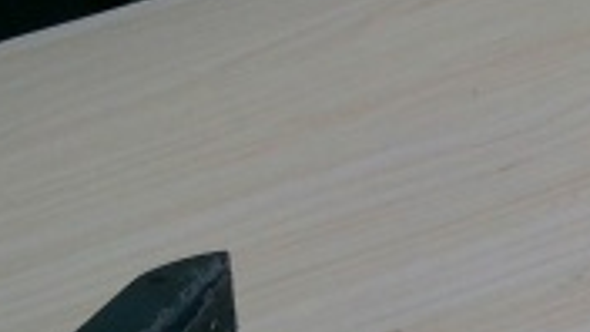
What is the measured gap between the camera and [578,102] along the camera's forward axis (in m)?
0.276

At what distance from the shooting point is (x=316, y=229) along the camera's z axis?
10.22 inches

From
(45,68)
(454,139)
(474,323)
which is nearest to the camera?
(474,323)

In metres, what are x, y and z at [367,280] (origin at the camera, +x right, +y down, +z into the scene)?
(0.023, 0.037, 0.232)

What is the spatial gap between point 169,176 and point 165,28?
147mm

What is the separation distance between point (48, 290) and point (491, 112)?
17.7cm

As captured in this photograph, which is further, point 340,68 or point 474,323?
point 340,68

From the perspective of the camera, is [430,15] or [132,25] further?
[132,25]

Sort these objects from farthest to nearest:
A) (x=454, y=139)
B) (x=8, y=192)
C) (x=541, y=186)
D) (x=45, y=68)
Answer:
(x=45, y=68) > (x=8, y=192) > (x=454, y=139) > (x=541, y=186)

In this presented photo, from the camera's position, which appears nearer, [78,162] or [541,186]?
[541,186]

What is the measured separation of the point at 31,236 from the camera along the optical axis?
306 mm

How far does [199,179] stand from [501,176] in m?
0.122

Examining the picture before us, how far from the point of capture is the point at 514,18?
343 millimetres

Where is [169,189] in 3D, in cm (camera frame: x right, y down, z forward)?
(-4.8, 1.0, 30.6)

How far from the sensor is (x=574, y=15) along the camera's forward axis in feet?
1.083

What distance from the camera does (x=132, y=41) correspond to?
1.419 feet

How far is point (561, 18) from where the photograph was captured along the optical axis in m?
0.332

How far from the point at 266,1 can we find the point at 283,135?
140mm

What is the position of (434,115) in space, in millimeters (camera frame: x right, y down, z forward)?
(57, -21, 296)

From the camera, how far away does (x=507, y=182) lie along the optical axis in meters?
0.249

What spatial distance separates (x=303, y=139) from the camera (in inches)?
12.12

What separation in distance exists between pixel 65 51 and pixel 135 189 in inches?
6.35

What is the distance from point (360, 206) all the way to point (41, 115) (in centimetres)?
19.2
